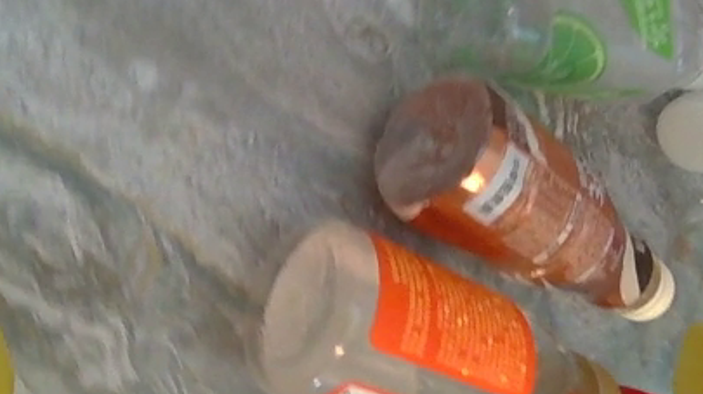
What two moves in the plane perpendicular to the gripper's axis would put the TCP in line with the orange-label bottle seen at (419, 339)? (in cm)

Right by 2 cm and down by 8 cm.

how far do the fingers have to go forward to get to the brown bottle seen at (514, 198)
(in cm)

About 13 cm.

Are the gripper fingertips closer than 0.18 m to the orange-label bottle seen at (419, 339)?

Yes.

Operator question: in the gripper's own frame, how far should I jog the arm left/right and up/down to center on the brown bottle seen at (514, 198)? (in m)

Right by 0.06 m and down by 0.06 m.

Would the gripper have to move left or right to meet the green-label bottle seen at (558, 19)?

Right.

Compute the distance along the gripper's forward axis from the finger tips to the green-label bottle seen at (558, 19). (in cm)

About 18 cm.

